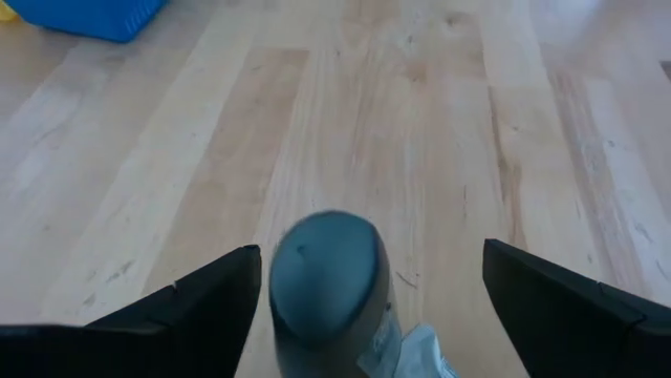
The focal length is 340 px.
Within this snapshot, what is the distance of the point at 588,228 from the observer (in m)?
0.190

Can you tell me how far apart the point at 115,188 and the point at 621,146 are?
0.322 meters

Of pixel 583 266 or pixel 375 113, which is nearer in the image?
pixel 583 266

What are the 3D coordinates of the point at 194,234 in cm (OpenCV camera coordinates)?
(-7.8, 2.3, 18.4)

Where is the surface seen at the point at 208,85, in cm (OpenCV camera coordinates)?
(-9.5, -7.8, 24.7)

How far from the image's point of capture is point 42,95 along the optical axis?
0.239m

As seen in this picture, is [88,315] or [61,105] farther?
[61,105]

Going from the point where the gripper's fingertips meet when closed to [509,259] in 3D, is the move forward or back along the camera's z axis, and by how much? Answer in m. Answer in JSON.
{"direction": "back", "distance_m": 0.019}

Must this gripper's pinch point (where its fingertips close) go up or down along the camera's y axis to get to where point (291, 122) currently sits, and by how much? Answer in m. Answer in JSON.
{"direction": "up", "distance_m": 0.066}

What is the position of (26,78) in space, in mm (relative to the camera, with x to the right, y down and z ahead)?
(-229, -84, 248)

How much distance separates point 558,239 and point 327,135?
0.148m

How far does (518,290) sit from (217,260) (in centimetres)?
7.9

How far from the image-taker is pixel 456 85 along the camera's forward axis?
0.252 meters

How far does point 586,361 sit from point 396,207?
132 mm

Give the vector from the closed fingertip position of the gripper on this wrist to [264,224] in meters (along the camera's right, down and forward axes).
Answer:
(-0.051, -0.002, 0.078)

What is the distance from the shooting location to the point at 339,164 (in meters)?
0.211

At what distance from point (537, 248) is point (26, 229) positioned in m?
0.278

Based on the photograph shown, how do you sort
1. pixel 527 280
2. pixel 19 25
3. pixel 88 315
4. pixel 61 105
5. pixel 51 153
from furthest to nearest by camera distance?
pixel 19 25, pixel 61 105, pixel 51 153, pixel 88 315, pixel 527 280

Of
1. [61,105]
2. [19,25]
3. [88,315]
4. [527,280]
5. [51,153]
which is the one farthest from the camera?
[19,25]

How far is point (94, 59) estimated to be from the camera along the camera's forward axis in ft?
0.856

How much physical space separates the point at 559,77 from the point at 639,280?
0.161 metres

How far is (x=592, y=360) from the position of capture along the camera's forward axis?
0.065 metres

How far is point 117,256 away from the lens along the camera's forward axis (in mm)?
176

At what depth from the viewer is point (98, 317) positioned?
160 millimetres

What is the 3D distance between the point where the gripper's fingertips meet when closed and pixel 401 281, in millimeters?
71

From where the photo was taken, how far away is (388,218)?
0.626ft

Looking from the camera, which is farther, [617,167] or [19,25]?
[19,25]
